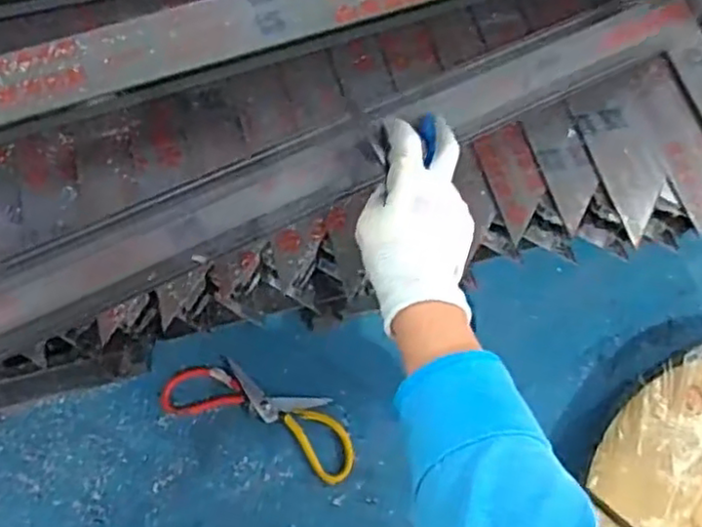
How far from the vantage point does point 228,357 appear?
2.783 feet

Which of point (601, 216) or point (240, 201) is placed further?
point (601, 216)

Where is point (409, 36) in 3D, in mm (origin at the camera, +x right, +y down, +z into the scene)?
(64, -249, 731)

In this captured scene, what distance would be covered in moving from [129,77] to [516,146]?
385 mm

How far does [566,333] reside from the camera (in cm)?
86.5

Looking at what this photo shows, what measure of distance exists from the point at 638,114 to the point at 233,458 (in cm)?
60.2

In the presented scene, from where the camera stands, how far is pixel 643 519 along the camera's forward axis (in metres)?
0.730

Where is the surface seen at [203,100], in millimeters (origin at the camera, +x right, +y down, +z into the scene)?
(-153, -169, 678)

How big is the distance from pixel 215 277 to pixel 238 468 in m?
0.305

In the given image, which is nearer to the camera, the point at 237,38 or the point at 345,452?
the point at 237,38

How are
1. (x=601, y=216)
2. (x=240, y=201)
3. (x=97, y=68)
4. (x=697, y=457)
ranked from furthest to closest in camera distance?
(x=697, y=457)
(x=601, y=216)
(x=97, y=68)
(x=240, y=201)

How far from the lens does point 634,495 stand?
0.737 m

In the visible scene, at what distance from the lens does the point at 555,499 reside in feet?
1.102

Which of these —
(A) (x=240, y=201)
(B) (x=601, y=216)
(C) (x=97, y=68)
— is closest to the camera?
(A) (x=240, y=201)

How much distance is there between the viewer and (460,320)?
1.483ft

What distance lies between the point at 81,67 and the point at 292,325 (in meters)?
0.407

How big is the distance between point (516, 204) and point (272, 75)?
283mm

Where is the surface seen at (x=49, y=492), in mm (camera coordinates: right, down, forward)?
(-366, 277, 790)

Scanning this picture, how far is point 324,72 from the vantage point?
27.28 inches

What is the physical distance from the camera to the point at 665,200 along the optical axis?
0.672 metres

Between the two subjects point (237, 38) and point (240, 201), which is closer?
point (240, 201)

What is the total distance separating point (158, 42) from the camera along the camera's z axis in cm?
61.3

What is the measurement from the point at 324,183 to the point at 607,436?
45.8 centimetres
